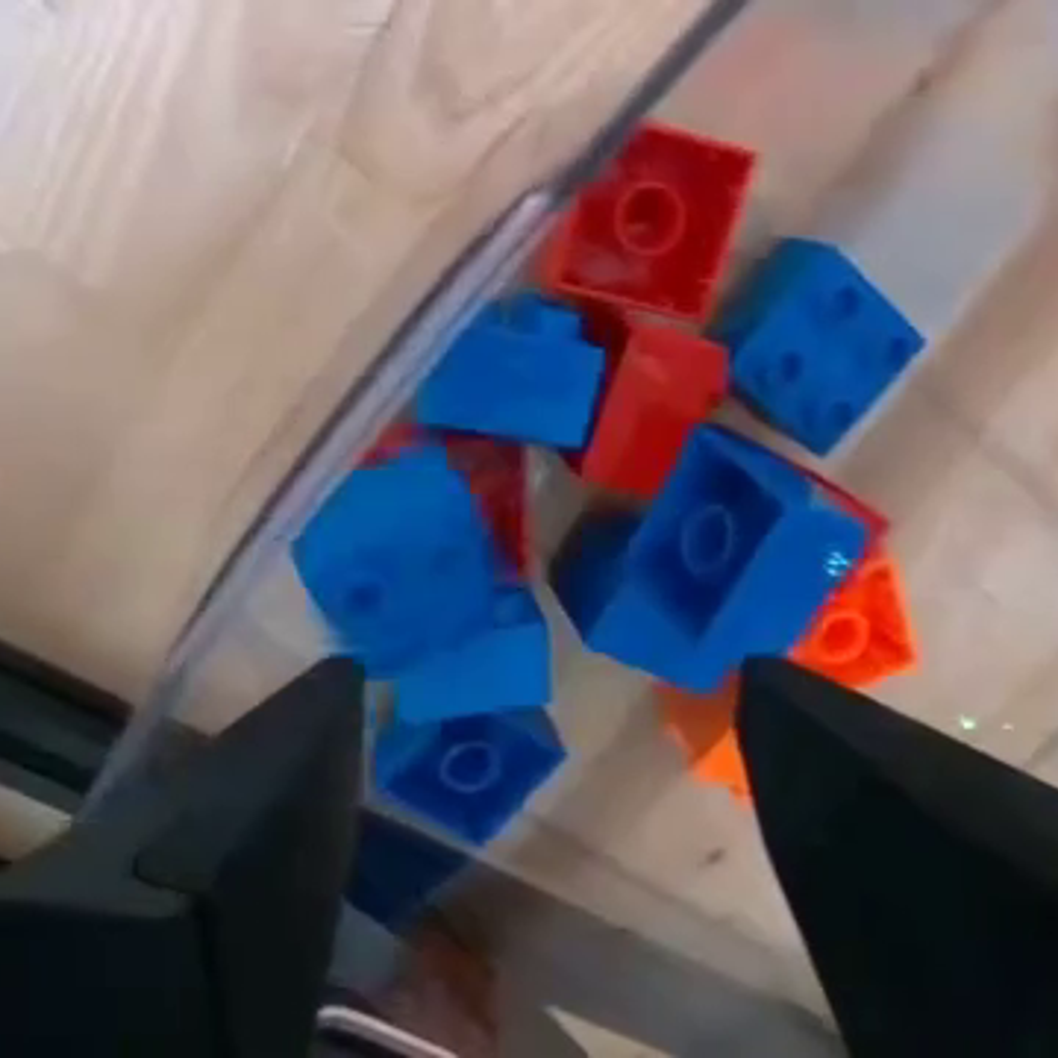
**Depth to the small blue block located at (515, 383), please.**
Roughly 16.8 cm.

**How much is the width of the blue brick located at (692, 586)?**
Something like 4.8 cm.

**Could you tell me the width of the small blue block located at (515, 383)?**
Just about 2.8 cm.

